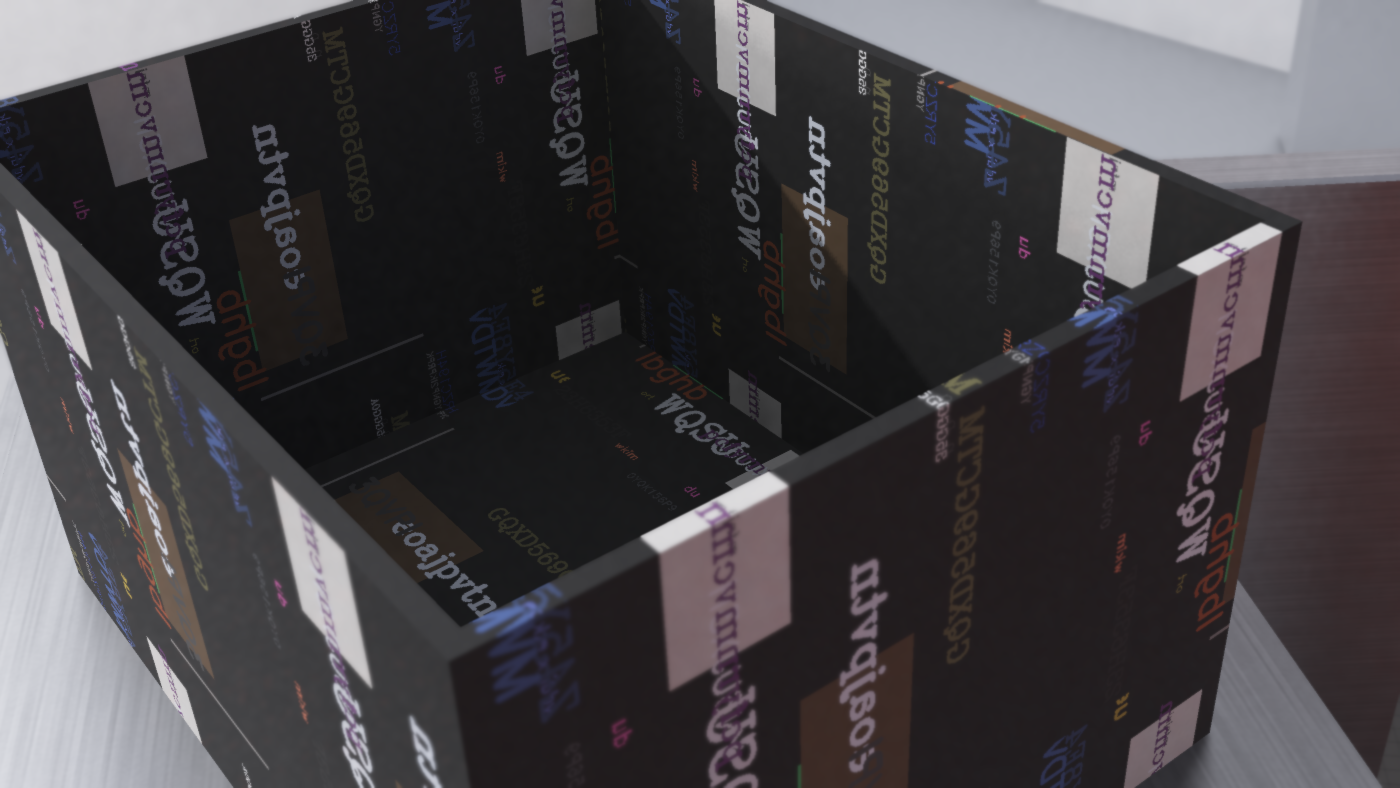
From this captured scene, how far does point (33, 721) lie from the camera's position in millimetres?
225

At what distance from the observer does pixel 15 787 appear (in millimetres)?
215

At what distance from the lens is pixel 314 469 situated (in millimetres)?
266

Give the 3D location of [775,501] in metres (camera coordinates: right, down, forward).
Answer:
(0.006, 0.009, 0.139)

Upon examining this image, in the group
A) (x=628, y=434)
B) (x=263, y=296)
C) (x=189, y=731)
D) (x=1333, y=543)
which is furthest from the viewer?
(x=1333, y=543)

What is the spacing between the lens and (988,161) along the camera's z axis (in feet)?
0.67

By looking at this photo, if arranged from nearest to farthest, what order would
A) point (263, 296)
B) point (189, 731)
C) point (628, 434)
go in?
point (189, 731) → point (263, 296) → point (628, 434)

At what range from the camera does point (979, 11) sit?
12.313ft

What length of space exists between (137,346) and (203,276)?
0.254 feet

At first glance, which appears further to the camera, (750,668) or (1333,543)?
(1333,543)

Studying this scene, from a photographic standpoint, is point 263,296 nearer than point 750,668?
No

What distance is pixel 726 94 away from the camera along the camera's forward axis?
9.59 inches

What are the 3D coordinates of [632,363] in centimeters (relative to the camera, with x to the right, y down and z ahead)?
(-1.2, -0.5, 28.8)

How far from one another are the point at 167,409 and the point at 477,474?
3.94 inches

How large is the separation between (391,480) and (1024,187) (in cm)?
11.4

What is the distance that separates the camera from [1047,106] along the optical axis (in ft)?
10.88

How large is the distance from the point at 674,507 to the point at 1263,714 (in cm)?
8.9

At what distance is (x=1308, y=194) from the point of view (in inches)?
13.45

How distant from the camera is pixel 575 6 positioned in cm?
26.0

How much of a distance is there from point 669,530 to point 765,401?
5.25 inches

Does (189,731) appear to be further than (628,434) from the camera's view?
No

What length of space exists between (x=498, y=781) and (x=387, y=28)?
14.1 cm

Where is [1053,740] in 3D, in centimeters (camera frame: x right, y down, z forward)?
(4.0, 3.9, 18.8)
